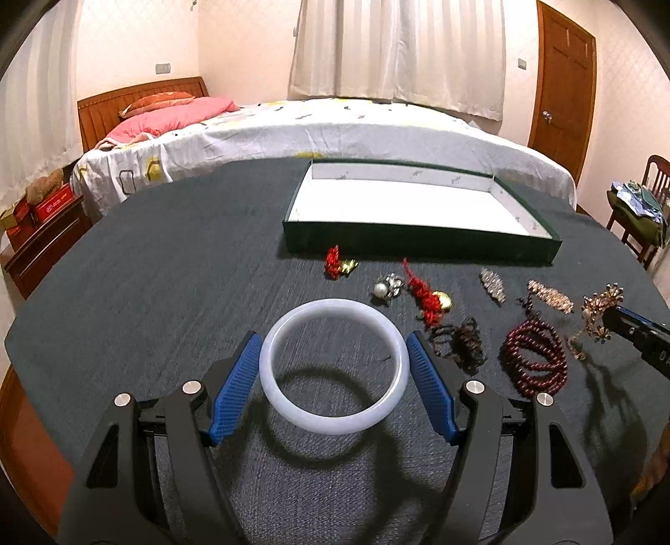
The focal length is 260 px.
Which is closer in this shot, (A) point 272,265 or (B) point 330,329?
(B) point 330,329

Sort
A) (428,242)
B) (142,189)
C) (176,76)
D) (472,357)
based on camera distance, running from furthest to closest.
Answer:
(176,76) → (142,189) → (428,242) → (472,357)

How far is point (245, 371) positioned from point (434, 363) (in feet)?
0.240

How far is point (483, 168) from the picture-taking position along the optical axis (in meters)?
0.566

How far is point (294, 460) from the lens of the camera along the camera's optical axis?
0.111 metres

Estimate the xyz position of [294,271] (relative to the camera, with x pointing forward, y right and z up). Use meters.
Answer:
(0.233, -0.037, 0.000)

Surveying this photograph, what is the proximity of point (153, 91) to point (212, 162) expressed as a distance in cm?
136.6

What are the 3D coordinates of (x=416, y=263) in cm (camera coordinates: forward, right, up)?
(24.3, 7.9, 0.8)

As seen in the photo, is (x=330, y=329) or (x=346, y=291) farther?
(x=346, y=291)

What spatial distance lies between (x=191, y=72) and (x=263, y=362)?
251.6cm

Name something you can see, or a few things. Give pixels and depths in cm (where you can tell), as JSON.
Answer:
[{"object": "pearl pin", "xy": [387, 287], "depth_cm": 20.8}, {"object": "white jade bangle", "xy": [334, 367]}, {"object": "bed", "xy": [318, 130], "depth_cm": 59.8}, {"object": "small red charm", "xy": [335, 260], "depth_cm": 22.5}, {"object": "green tray", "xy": [419, 242], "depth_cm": 23.8}, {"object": "chair", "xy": [634, 224]}]

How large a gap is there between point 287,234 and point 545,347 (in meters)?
0.257

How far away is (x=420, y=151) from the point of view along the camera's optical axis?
1.901 ft

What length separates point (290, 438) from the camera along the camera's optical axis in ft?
0.399

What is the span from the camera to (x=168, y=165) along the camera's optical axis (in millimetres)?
665

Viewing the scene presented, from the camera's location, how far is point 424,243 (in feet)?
0.781

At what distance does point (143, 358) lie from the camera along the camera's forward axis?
0.152 meters

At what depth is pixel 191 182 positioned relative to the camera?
435 millimetres
